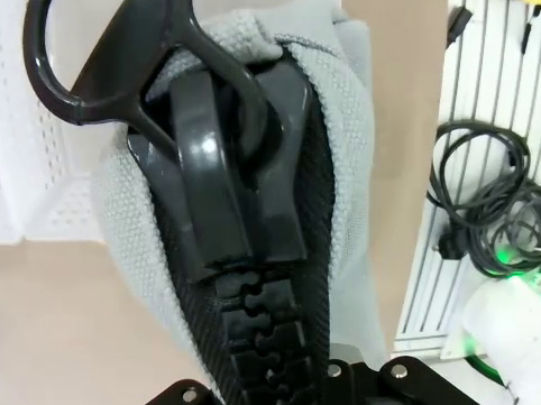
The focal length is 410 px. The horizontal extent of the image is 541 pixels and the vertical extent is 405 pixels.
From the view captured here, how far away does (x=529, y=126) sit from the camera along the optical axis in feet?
1.473

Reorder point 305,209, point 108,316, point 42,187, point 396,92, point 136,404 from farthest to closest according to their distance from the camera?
point 136,404
point 108,316
point 396,92
point 42,187
point 305,209

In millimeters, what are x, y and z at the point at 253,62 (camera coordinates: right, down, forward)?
(-3, -27, 77)

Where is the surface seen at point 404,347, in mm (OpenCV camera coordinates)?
(226, 241, 628)

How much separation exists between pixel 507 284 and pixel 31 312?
24.49 inches

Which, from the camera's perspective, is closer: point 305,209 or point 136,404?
point 305,209

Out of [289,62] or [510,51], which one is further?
[510,51]

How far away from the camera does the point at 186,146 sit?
67 millimetres

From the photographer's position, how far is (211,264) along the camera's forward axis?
68 millimetres

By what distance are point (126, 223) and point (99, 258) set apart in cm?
30.6

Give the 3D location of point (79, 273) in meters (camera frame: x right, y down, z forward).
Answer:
(-0.183, 0.067, 0.358)

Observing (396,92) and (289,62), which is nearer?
(289,62)

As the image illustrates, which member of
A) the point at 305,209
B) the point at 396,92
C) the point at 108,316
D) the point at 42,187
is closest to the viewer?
the point at 305,209

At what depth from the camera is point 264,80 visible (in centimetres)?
7.5

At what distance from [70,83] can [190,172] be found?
0.864 ft

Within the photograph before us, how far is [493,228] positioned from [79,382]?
57.7 centimetres

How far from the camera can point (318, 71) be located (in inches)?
3.02

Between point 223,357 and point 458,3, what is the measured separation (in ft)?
1.489

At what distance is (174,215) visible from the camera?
7.1 cm

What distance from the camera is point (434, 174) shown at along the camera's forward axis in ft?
1.506

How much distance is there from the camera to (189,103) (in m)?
0.068

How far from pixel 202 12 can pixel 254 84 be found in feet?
0.735

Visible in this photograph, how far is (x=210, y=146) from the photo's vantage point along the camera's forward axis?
0.067 m
